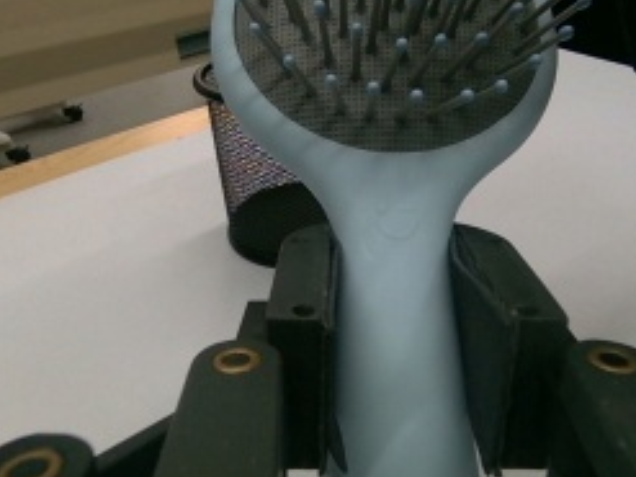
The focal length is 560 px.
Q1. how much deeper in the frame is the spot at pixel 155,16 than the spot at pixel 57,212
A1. 1049 mm

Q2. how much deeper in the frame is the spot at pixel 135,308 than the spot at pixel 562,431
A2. 221 mm

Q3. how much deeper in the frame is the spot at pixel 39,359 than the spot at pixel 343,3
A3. 181 mm

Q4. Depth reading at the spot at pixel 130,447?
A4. 70 mm

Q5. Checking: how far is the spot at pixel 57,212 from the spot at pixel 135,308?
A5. 128 mm

